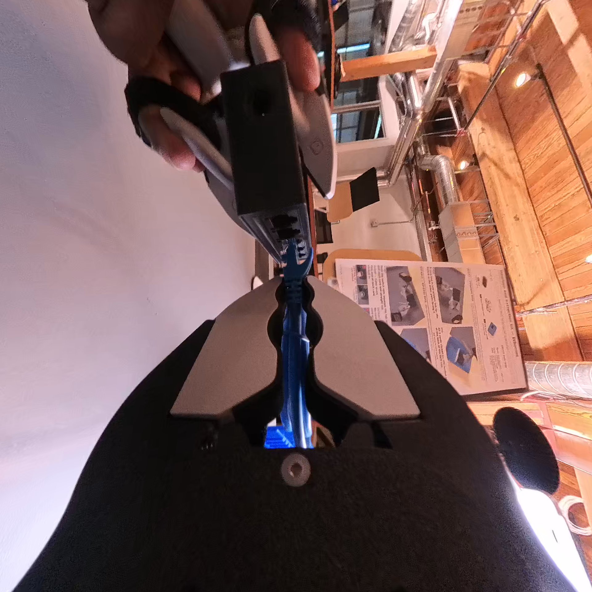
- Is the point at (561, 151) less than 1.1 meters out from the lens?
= no
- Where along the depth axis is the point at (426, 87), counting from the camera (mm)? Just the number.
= 3634
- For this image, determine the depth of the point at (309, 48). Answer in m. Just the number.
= 0.114
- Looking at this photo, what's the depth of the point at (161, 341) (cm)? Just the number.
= 20.3
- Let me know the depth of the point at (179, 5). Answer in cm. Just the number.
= 10.1
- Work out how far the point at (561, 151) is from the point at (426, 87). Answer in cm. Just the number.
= 205.5
